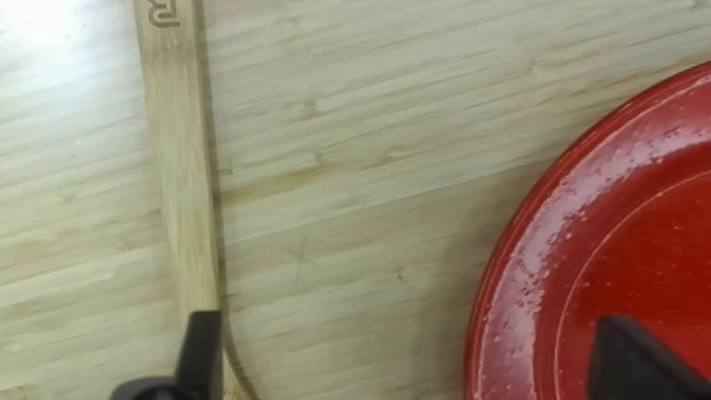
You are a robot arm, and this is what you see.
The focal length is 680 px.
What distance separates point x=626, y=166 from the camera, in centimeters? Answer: About 28.9 centimeters.
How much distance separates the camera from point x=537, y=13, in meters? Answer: About 0.292 meters.
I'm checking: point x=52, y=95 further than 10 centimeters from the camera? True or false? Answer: True.
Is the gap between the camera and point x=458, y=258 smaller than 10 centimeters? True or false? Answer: False.
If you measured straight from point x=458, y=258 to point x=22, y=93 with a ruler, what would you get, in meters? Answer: About 0.197 meters.
